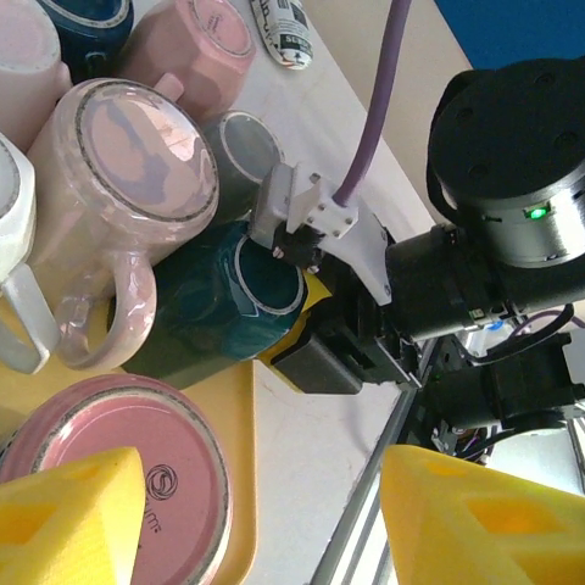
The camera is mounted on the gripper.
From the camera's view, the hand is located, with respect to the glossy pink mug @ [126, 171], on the right.
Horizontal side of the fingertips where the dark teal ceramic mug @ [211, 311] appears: left
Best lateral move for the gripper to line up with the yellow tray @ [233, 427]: left.
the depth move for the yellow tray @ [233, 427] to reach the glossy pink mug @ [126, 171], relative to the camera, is closer
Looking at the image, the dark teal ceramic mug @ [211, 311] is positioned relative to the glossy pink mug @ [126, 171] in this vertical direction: down.
